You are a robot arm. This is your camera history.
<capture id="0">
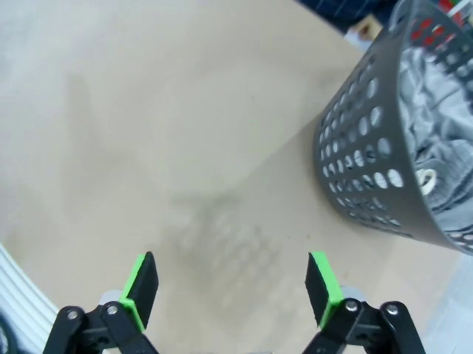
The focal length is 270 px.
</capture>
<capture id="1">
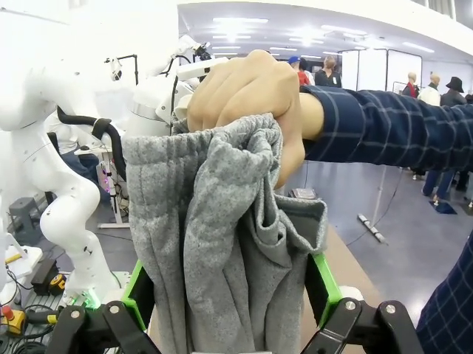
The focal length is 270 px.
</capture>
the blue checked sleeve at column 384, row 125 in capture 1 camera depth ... 278 millimeters.
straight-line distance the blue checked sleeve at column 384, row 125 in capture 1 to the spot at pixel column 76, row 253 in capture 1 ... 777 millimeters.
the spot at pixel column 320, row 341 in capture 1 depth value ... 79 millimeters.
